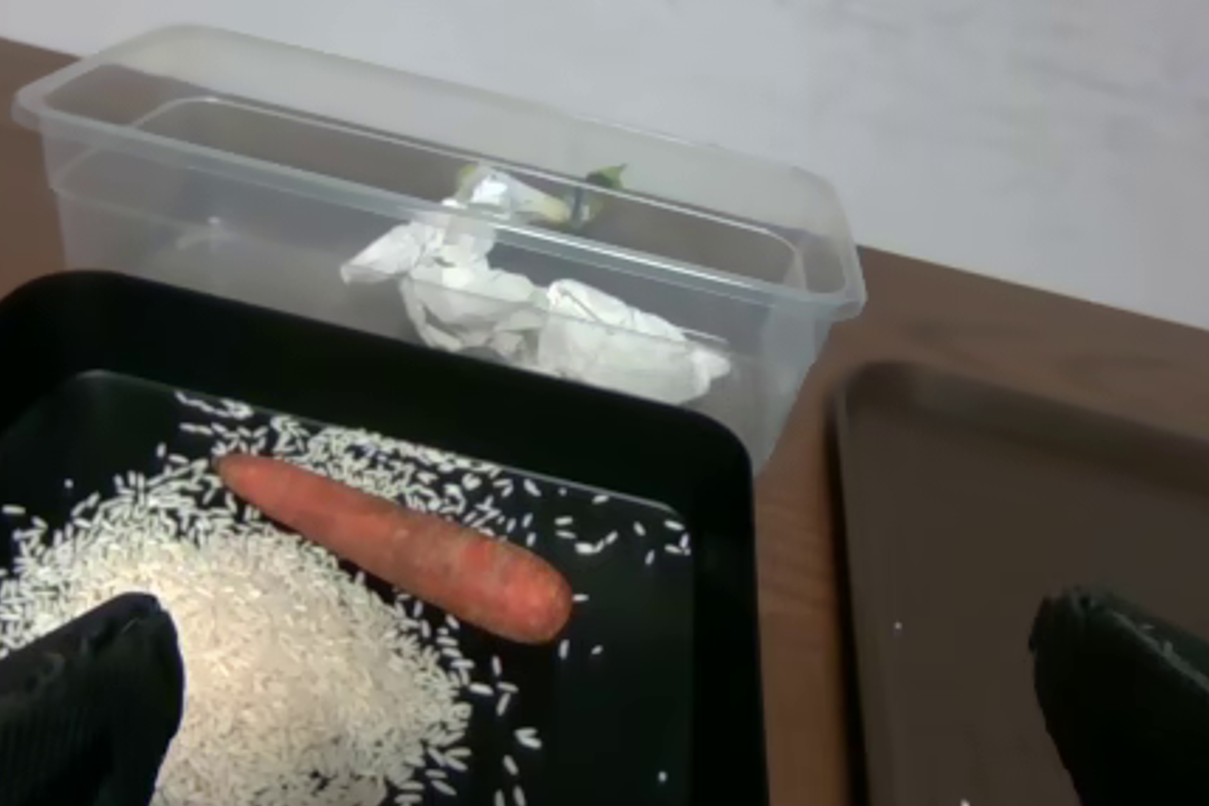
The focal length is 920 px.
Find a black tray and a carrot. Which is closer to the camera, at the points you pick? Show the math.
Black tray: at (35, 407), depth ≈ 33.4 cm
Carrot: at (460, 567), depth ≈ 28.2 cm
Depths: 28.2 < 33.4
Answer: carrot
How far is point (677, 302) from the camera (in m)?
0.329
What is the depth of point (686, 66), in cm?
58.2
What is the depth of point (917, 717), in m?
0.299
